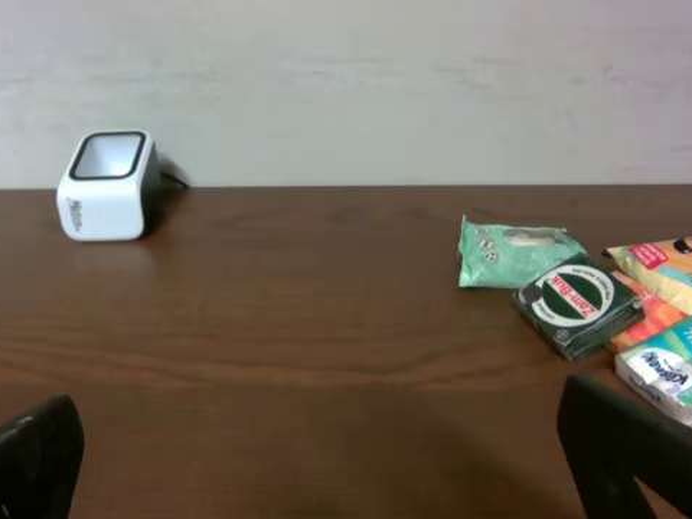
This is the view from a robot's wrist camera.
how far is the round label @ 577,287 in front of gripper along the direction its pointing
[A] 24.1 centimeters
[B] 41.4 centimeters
A
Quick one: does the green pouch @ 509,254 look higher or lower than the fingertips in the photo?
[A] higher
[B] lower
A
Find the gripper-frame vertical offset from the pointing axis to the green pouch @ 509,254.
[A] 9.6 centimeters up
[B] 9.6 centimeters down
B
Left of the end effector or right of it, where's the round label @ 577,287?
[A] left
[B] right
B
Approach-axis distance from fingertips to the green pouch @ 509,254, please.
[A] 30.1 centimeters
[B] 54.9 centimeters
A
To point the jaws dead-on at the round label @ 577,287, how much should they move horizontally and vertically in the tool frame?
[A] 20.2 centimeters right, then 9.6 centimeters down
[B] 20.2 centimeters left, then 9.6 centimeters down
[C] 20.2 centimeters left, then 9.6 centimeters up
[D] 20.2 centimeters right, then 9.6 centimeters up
A
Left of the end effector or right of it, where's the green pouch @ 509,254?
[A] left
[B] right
B
